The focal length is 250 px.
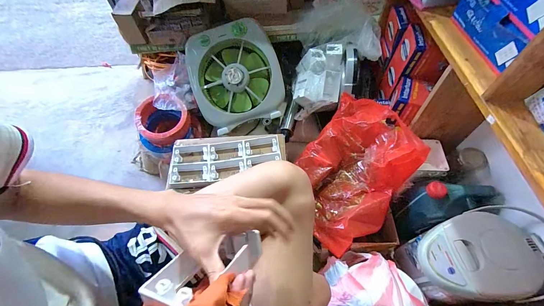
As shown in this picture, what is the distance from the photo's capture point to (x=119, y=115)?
4.737ft

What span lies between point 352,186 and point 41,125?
1820 mm

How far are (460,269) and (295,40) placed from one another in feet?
3.141

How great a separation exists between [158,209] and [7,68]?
8.606 ft

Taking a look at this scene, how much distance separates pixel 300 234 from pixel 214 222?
0.183 metres

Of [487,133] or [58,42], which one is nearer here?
[487,133]

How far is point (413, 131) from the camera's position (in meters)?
0.743

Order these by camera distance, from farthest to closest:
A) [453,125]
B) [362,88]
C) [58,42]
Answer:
1. [58,42]
2. [362,88]
3. [453,125]

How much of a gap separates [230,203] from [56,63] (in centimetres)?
245.2

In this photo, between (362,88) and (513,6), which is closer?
(513,6)

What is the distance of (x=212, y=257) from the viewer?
0.277 m

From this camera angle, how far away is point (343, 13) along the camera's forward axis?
98.0 centimetres

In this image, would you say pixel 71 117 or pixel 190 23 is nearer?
pixel 190 23

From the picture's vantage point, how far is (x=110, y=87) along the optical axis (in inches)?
64.66

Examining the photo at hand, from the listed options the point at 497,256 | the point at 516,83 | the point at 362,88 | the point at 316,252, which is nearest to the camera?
the point at 516,83

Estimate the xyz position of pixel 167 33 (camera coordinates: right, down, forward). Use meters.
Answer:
(-0.424, -0.487, 1.010)

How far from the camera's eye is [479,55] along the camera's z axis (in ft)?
1.830

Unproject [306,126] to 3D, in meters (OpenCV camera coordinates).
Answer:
(0.153, -0.115, 1.096)

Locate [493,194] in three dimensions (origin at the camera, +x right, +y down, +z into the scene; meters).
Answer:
(0.594, 0.110, 0.666)

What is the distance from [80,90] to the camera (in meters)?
1.733

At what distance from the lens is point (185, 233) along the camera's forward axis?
0.957 feet

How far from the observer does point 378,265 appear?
0.715 metres

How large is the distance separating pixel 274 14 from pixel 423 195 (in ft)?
2.867
